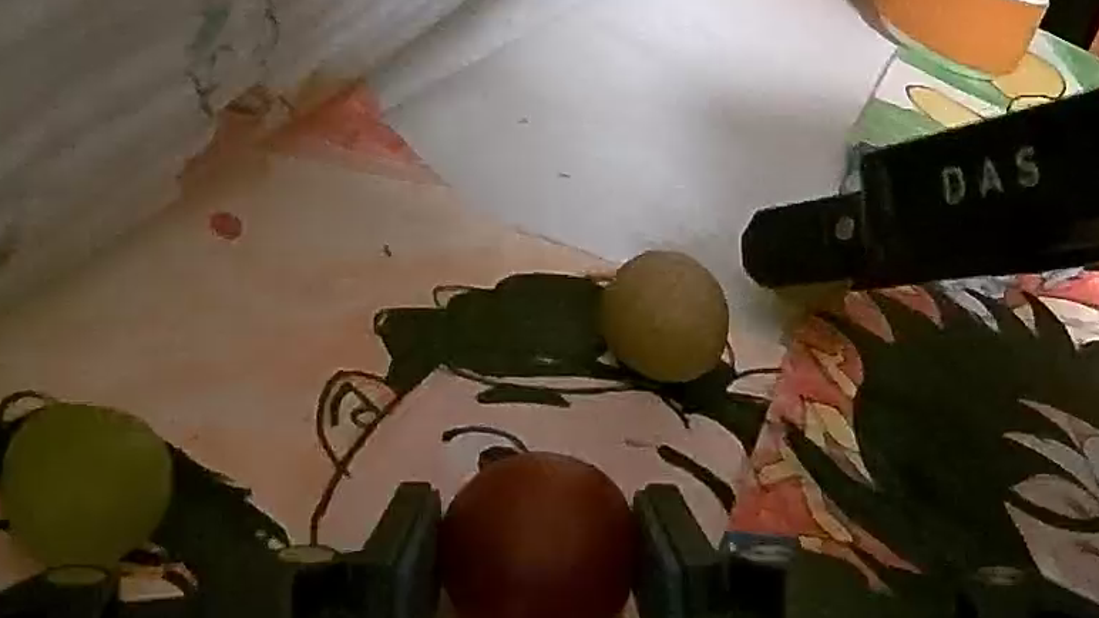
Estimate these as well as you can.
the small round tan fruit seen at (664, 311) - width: 1.1 inches
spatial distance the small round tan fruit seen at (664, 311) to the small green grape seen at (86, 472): 4.9 inches
